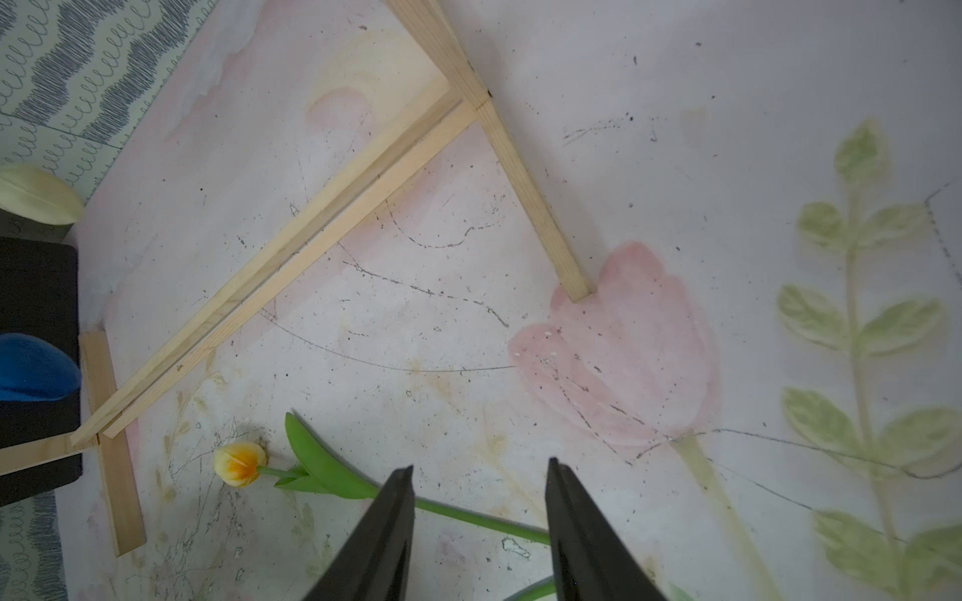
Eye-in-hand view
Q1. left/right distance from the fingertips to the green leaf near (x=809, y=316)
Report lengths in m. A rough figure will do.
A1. Right by 0.15 meters.

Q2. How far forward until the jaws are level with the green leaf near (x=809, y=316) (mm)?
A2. 73 millimeters.

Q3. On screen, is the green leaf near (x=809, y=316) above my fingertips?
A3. Yes.

